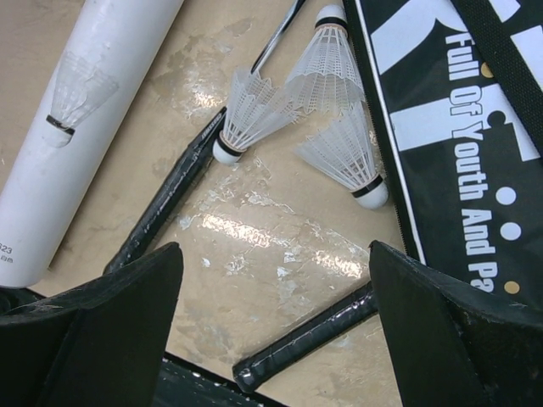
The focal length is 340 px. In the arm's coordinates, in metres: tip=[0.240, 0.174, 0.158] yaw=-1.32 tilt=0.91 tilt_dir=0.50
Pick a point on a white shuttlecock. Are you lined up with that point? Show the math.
White shuttlecock: pixel (338, 152)
Going straight down, the gripper lands at: (329, 227)
Gap right in the picture ≈ 0.015 m
Gap up in the picture ≈ 0.057 m
Picture right, in the arm's axes = (cos(yaw), sin(yaw)) = (cos(-1.32), sin(-1.32)) = (0.248, -0.969)
Picture up, in the arm's axes = (-sin(yaw), cos(yaw)) = (0.969, 0.248)
Move = gap right · picture right + gap up · picture up = 0.015 · (0.248, -0.969) + 0.057 · (0.969, 0.248) = (0.059, 0.000) m
Goal = tip + move = (0.240, 0.174) + (0.059, 0.000) = (0.299, 0.174) m
Distance to move = √(0.059² + 0.000²) = 0.059 m
Lined up (within 0.02 m)? 0.059 ≥ 0.02, so no
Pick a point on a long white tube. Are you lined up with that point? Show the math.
Long white tube: pixel (117, 36)
Going straight down, the gripper lands at: (329, 227)
Gap right in the picture ≈ -0.165 m
Gap up in the picture ≈ 0.162 m
Picture right, in the arm's axes = (cos(yaw), sin(yaw)) = (cos(-1.32), sin(-1.32)) = (0.248, -0.969)
Picture up, in the arm's axes = (-sin(yaw), cos(yaw)) = (0.969, 0.248)
Move = gap right · picture right + gap up · picture up = -0.165 · (0.248, -0.969) + 0.162 · (0.969, 0.248) = (0.116, 0.200) m
Goal = tip + move = (0.240, 0.174) + (0.116, 0.200) = (0.356, 0.374) m
Distance to move = √(0.116² + 0.200²) = 0.231 m
Lined up (within 0.02 m)? 0.231 ≥ 0.02, so no
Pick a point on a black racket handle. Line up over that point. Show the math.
Black racket handle: pixel (357, 307)
Going straight down, the gripper lands at: (329, 227)
Gap right in the picture ≈ 0.026 m
Gap up in the picture ≈ -0.061 m
Picture right, in the arm's axes = (cos(yaw), sin(yaw)) = (cos(-1.32), sin(-1.32)) = (0.248, -0.969)
Picture up, in the arm's axes = (-sin(yaw), cos(yaw)) = (0.969, 0.248)
Move = gap right · picture right + gap up · picture up = 0.026 · (0.248, -0.969) + (-0.061) · (0.969, 0.248) = (-0.053, -0.040) m
Goal = tip + move = (0.240, 0.174) + (-0.053, -0.040) = (0.187, 0.134) m
Distance to move = √((-0.053)² + (-0.040)²) = 0.066 m
Lined up before moving (within 0.02 m)? 0.066 ≥ 0.02, so no
